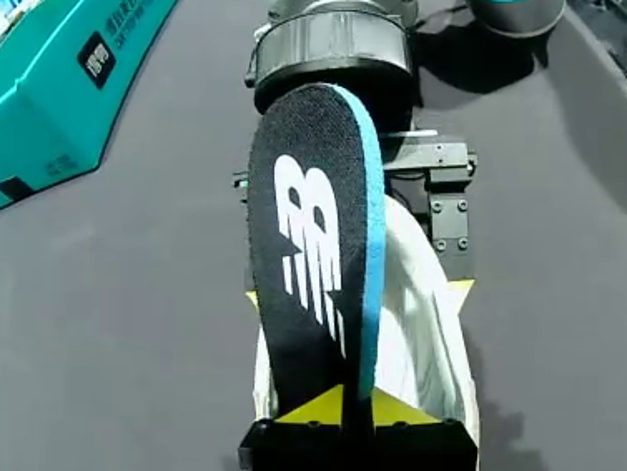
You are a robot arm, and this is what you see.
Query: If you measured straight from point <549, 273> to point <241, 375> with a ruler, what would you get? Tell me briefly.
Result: About 226 mm, straight-line.
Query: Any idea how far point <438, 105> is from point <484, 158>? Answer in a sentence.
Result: They're about 67 mm apart.
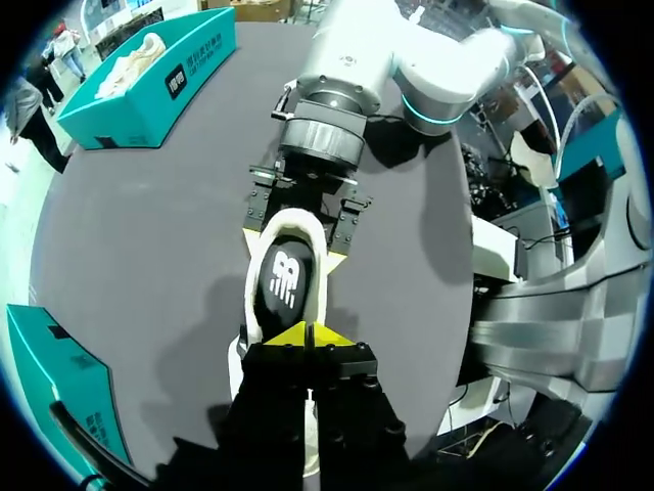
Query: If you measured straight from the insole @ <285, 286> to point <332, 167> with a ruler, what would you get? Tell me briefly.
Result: About 138 mm, straight-line.
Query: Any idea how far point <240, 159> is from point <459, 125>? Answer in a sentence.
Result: They're about 2241 mm apart.
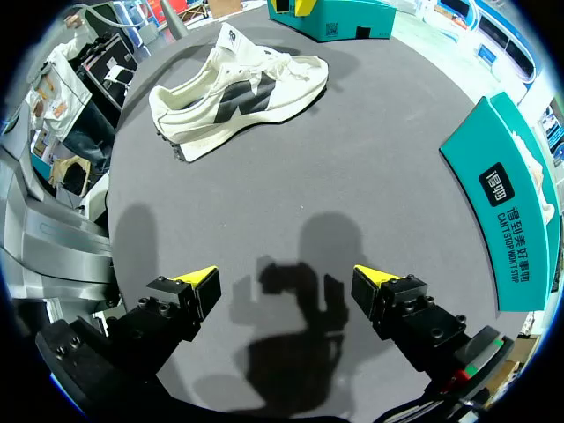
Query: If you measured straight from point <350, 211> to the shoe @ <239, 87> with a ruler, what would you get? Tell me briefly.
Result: About 212 mm, straight-line.
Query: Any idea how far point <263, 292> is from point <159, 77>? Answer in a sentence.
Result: They're about 670 mm apart.
